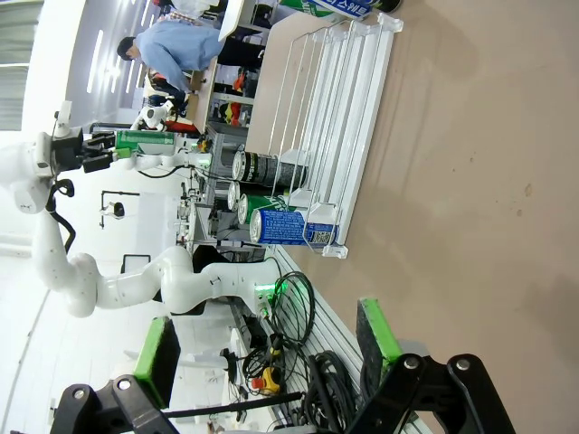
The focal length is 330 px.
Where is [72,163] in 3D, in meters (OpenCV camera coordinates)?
(-0.460, -0.128, 0.582)

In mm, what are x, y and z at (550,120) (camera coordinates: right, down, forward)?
(234, -93, 219)

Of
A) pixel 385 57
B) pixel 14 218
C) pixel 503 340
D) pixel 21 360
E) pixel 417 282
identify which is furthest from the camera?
pixel 14 218

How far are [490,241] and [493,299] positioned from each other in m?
0.057

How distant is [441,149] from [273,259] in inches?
34.45

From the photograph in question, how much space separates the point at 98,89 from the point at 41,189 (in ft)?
16.413

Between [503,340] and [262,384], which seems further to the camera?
[262,384]

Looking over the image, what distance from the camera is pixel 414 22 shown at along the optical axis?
0.379m

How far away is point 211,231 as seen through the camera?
3.723 m

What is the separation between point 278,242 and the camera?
490 millimetres

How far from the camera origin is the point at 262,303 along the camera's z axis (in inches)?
42.71

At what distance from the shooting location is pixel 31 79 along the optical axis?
2784 millimetres

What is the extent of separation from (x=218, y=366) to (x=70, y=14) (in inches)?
163.67

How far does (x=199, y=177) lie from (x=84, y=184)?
5.587 feet

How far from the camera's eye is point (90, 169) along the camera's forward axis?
0.587 meters

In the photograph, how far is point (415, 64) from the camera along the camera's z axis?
1.260 feet

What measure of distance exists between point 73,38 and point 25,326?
3.328 metres

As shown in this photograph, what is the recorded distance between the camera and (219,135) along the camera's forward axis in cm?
252.2

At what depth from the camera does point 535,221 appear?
237 millimetres

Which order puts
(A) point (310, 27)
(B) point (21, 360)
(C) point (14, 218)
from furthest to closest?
1. (C) point (14, 218)
2. (B) point (21, 360)
3. (A) point (310, 27)

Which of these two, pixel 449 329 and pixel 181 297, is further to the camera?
pixel 181 297

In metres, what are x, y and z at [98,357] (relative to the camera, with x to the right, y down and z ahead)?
(-1.905, 1.326, 2.682)

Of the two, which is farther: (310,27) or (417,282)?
(310,27)
